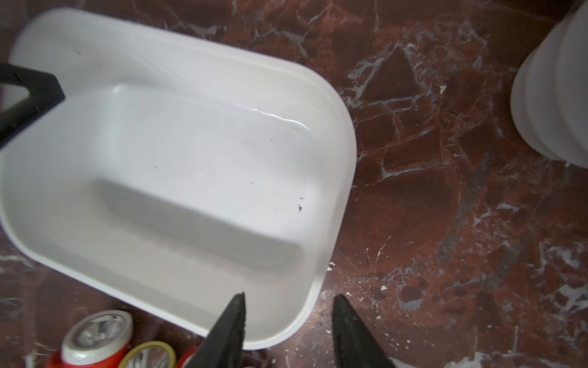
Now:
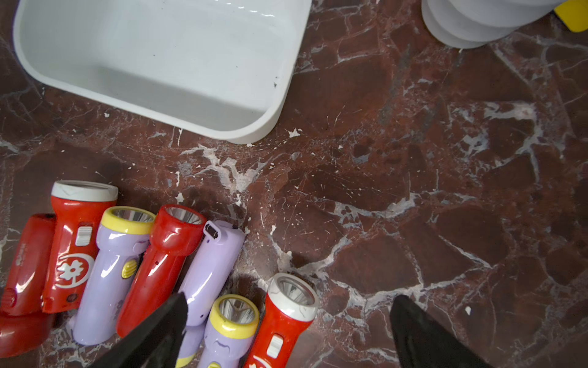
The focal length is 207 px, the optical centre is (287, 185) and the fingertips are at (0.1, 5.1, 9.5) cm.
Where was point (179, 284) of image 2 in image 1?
out of view
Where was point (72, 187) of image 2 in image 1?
[81, 351]
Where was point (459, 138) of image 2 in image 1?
[554, 288]
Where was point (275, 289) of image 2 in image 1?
out of view
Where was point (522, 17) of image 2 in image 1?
out of view
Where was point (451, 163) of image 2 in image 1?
[539, 320]
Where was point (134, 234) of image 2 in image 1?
out of view
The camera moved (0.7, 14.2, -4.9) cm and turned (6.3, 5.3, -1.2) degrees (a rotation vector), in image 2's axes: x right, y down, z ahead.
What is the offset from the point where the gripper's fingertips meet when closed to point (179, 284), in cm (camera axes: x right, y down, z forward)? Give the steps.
Match in image 1: out of view, so can't triangulate
Depth by eye: about 21.8 cm
Right of the camera: about -11.3 cm
Down from the camera: about 9.7 cm
From the fingertips = (right, down, depth) - fingertips = (-11.3, 9.7, 21.8) - (0.1, 5.1, 9.5) = (-11.4, 4.6, 12.3) cm
Between the fingers? no
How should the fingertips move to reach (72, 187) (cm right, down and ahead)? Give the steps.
Match in image 1: (81, 351)
Lens distortion: small
Corrected for the turn = (81, 351) rotated by (-6.3, -5.3, 1.2) degrees = (7, 410)
Parallax in y = 410 - 187 = 223 px
Pixels from centre = 410 - 185 = 225 px
Depth = (focal length * move down - pixels from centre * move ahead) / parallax = (207 * 14.2 - 225 * (-4.9)) / 223 = (2939.4 - (-1102.5)) / 223 = 4041.9 / 223 = 18.1 cm
Right of the camera = (x - centre x) * depth / focal length = (72 - 287) * 18.1 / 207 = -18.8 cm
Down from the camera = (y - centre y) * depth / focal length = (187 - 185) * 18.1 / 207 = 0.2 cm
From the fingertips = (right, down, depth) - fingertips = (-18.8, 0.2, 18.1) - (0.1, 5.1, 9.5) = (-18.9, -4.9, 8.6) cm
Between the fingers? no
